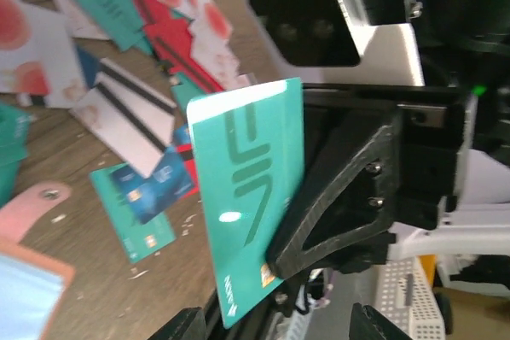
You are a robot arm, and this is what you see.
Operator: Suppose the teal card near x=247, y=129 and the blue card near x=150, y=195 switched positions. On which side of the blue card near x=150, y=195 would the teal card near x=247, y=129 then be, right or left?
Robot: Left.
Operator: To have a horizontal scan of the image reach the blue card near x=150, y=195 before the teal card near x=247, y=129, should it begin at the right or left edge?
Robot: Left.
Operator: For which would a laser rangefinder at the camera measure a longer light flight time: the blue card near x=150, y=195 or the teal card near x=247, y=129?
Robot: The blue card.
